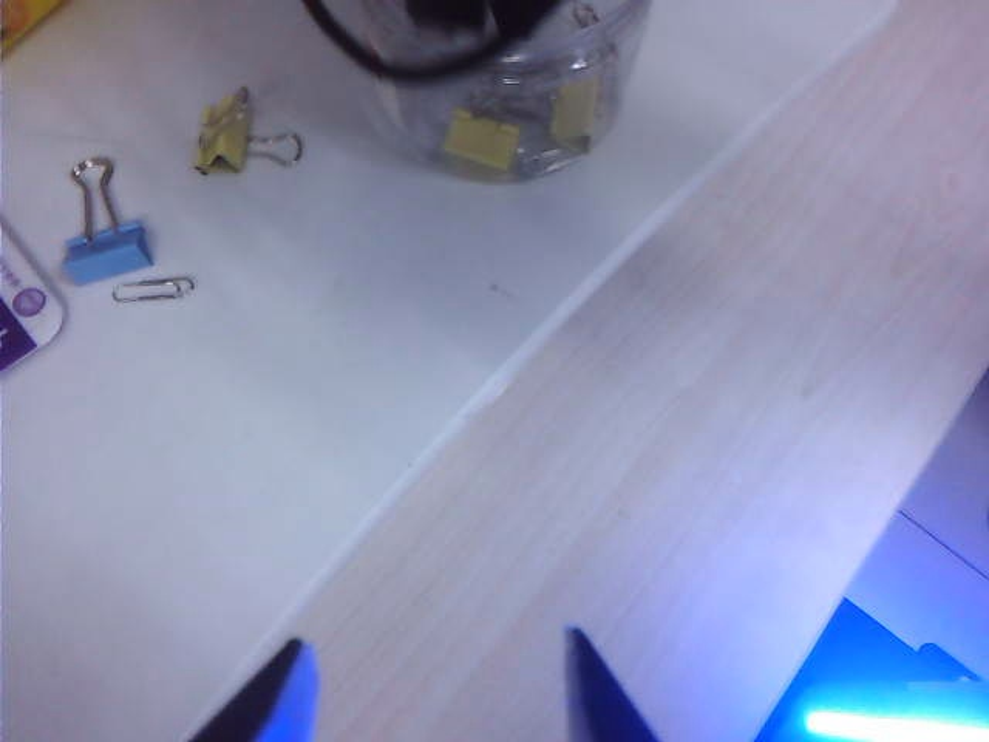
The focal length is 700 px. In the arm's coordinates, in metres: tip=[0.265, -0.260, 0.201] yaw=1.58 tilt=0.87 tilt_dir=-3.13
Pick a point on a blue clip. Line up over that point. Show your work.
Blue clip: at (107, 251)
Going straight down, the gripper lands at: (482, 646)
Offset right in the image: about -0.131 m
Offset up in the image: about 0.125 m
Image right, in the arm's axes = (cos(yaw), sin(yaw)) = (cos(1.58), sin(1.58)) = (-0.009, 1.000)
Image up, in the arm's axes = (-sin(yaw), cos(yaw)) = (-1.000, -0.009)
Move = offset right * image right + offset up * image up = -0.131 * (-0.009, 1.000) + 0.125 * (-1.000, -0.009) = (-0.124, -0.132) m
New position = tip + move = (0.265, -0.260) + (-0.124, -0.132) = (0.141, -0.392) m
Distance to move = sqrt((-0.124)^2 + (-0.132)^2) = 0.181 m
Lined up before moving (within 0.02 m)? 0.181 >= 0.02, so no
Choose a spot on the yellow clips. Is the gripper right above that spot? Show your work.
Yellow clips: at (481, 142)
Going straight down, the gripper lands at: (482, 646)
Offset right in the image: about -0.004 m
Offset up in the image: about 0.177 m
Image right, in the arm's axes = (cos(yaw), sin(yaw)) = (cos(1.58), sin(1.58)) = (-0.009, 1.000)
Image up, in the arm's axes = (-sin(yaw), cos(yaw)) = (-1.000, -0.009)
Move = offset right * image right + offset up * image up = -0.004 * (-0.009, 1.000) + 0.177 * (-1.000, -0.009) = (-0.177, -0.006) m
New position = tip + move = (0.265, -0.260) + (-0.177, -0.006) = (0.088, -0.266) m
Distance to move = sqrt((-0.177)^2 + (-0.006)^2) = 0.177 m
Lined up (within 0.02 m)? 0.177 >= 0.02, so no
